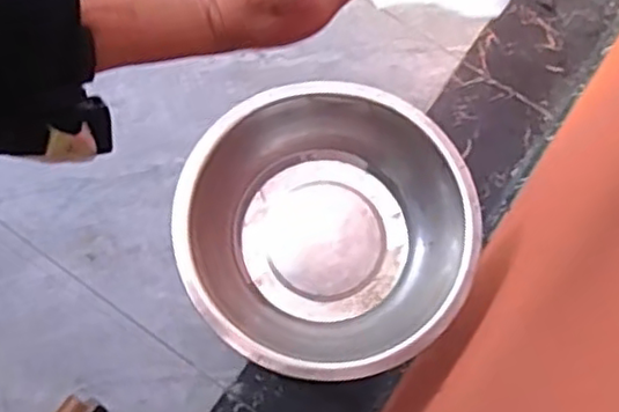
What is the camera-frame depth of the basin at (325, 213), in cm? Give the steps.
Opposite edges: (170, 231), (482, 231)
Physical size across the view ≈ 39.1 cm
Size in the image = 482 - 170 = 312 px
Focal length ≈ 740 px
Depth = focal length · physical size / size in the image = 740 · 39.1 / 312 = 92.7 cm
